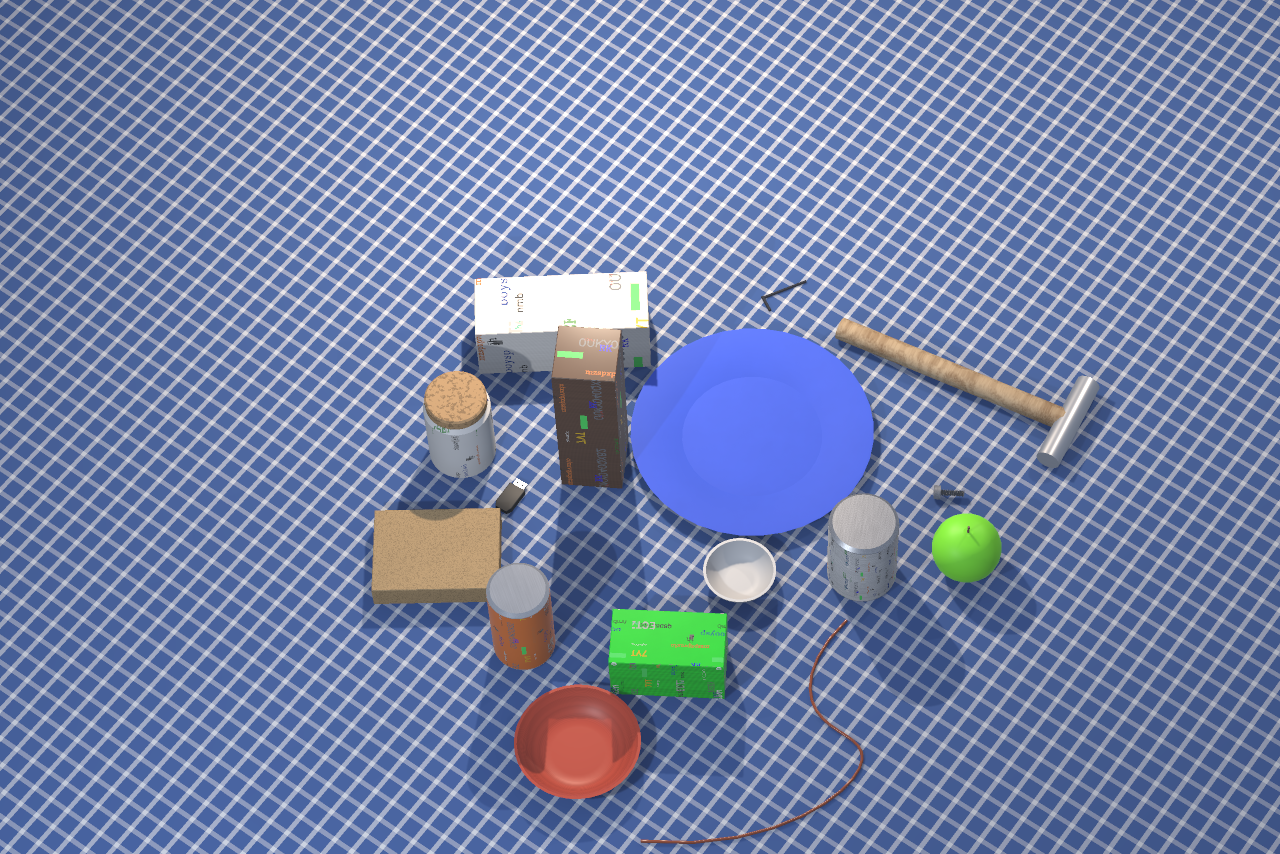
> Report the depth value at the box at pixel (549, 303).
Options: 49.4 ft | 6.4 ft | 24.9 ft | 12.6 ft
12.6 ft
> So how far away from us is the jar at pixel (459, 424) in this picture?
Options: 17.7 ft | 12.2 ft | 8.5 ft
12.2 ft
> Depth to the plug at pixel (511, 496), please.
Options: 28.9 ft | 19.0 ft | 12.5 ft
12.5 ft
> How much distance separates the camera from the spot at (826, 471)?
Options: 25.7 ft | 12.5 ft
12.5 ft
> How far does the spot at (682, 637) lie from the point of view of this shot?
Options: 18.9 ft | 11.9 ft | 7.5 ft
11.9 ft
> Please tell me the depth of the spot at (322, 319) as seen from the camera.
Options: 47.8 ft | 30.9 ft | 12.9 ft | 20.0 ft
12.9 ft
> Distance between the jar at pixel (459, 424) and the box at pixel (549, 303) please
Options: 0.7 ft | 1.3 ft | 0.3 ft
0.7 ft
